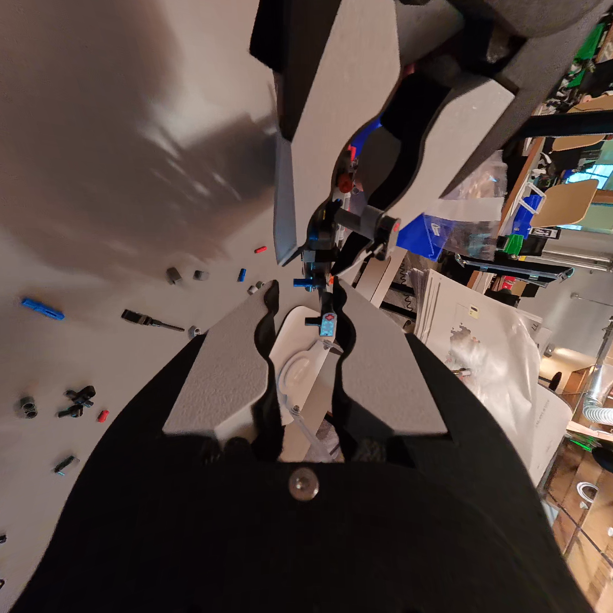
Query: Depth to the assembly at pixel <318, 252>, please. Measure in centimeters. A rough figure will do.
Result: about 14 cm
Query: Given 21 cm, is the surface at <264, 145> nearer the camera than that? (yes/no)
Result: no
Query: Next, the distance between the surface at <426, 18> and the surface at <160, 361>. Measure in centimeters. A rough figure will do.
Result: about 31 cm
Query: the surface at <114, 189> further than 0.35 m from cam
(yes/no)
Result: no
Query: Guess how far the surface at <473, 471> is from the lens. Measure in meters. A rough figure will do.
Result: about 0.06 m
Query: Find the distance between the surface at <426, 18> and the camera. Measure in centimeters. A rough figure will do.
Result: about 9 cm
